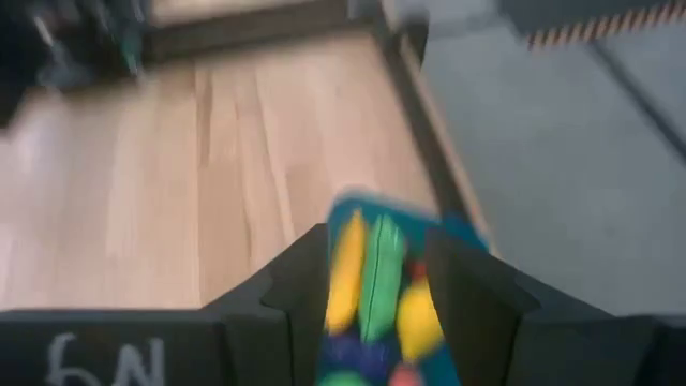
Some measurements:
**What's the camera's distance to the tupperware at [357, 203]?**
Approximately 29.4 cm

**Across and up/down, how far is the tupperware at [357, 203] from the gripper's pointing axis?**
0.1 cm to the right; 5.7 cm down

